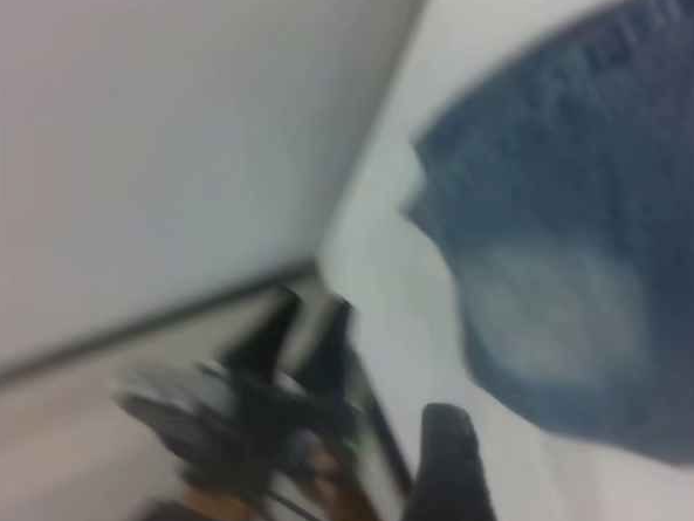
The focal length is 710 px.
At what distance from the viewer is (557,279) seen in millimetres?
390

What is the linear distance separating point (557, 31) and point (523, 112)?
49 mm

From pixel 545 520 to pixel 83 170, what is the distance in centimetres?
48.4

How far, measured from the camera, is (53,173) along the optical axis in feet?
1.881

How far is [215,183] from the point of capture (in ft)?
2.333

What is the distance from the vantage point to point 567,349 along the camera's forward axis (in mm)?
400

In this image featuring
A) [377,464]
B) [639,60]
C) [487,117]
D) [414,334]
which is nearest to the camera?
[639,60]

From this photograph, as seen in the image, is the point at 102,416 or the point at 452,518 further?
the point at 102,416

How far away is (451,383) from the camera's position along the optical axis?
27.31 inches

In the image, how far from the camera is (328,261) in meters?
0.960

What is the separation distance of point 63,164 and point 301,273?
565mm

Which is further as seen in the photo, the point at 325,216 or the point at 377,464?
the point at 377,464

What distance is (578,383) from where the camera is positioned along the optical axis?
1.312ft

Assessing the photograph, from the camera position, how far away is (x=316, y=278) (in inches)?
44.45

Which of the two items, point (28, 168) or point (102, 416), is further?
point (102, 416)

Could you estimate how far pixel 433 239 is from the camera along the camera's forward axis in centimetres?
52.7

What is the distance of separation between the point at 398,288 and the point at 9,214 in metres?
0.366

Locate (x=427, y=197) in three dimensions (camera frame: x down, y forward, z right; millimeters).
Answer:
(-46, 521, 59)

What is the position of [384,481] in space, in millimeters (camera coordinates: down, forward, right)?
(555, 1789, 94)

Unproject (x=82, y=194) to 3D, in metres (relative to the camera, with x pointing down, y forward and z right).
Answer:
(-0.057, 0.623, -0.230)

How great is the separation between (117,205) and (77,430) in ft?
1.376

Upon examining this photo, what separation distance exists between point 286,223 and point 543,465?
44.4 cm

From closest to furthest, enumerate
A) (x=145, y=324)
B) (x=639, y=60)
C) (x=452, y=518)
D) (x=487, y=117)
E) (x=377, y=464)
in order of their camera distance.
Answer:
(x=452, y=518)
(x=639, y=60)
(x=487, y=117)
(x=145, y=324)
(x=377, y=464)
